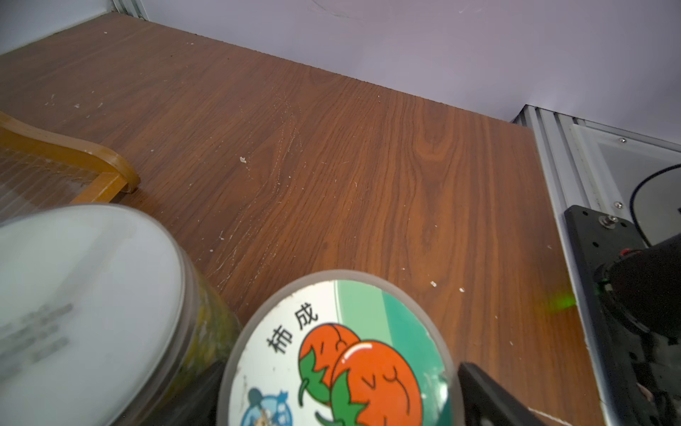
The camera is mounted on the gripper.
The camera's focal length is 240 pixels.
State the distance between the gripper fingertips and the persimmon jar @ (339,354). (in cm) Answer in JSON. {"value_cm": 2.3}
